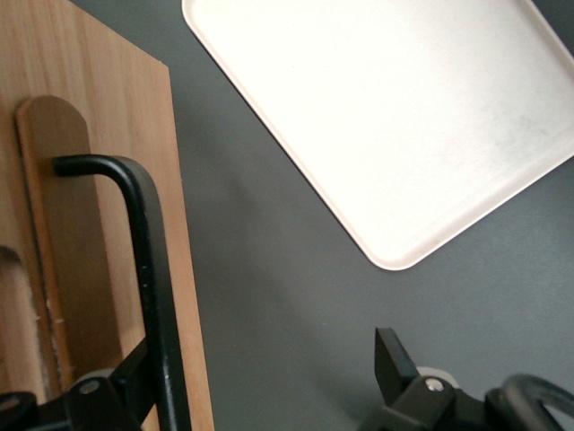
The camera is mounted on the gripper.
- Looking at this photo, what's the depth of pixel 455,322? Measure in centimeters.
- Approx. 39.0 cm.
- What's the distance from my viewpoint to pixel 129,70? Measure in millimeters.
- Approx. 196 mm.
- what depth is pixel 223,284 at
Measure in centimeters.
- Approx. 41.8 cm.
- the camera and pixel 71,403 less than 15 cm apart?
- Yes.
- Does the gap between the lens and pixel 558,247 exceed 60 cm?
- No.
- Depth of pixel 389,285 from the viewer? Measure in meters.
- Approx. 0.393 m.
